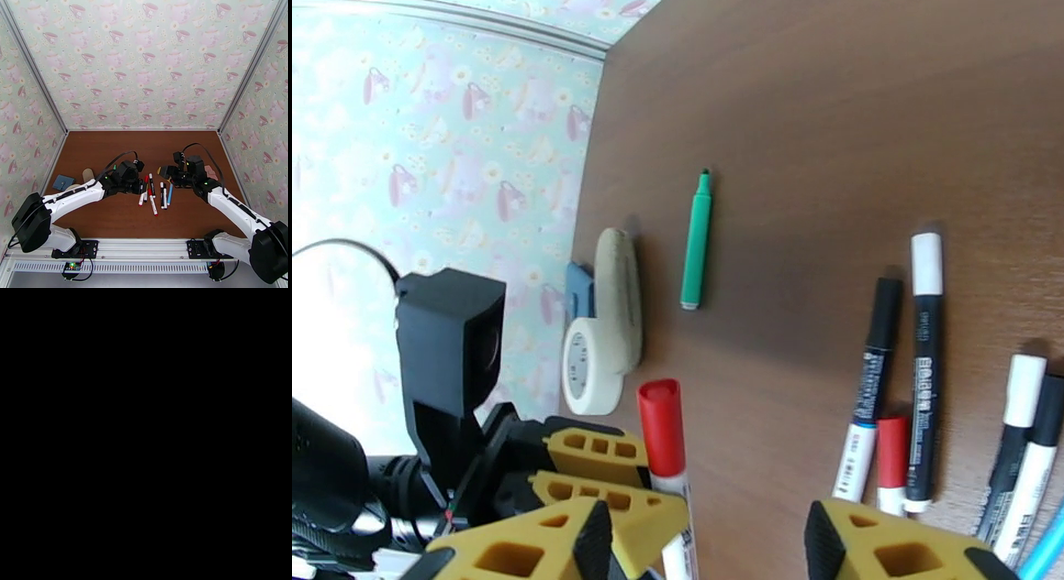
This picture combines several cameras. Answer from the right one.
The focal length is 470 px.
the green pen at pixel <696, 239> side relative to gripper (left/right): Left
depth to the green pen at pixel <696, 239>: 394mm
